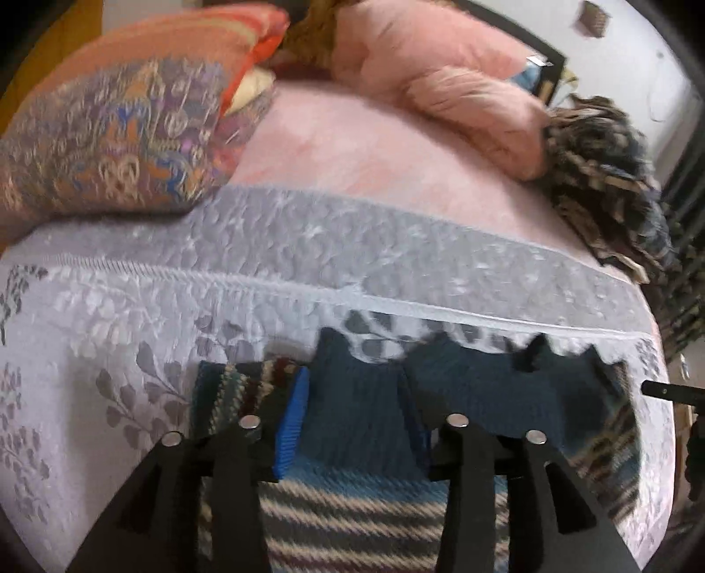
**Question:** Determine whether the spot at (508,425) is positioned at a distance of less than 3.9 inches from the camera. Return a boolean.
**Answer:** false

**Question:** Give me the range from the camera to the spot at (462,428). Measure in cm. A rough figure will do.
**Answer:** 7

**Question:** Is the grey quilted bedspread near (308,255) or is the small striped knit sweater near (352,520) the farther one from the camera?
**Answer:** grey quilted bedspread

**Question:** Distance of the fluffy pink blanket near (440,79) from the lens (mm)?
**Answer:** 442

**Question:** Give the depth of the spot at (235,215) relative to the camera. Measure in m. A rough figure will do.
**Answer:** 0.28

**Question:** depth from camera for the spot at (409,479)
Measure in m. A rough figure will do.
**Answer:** 0.15

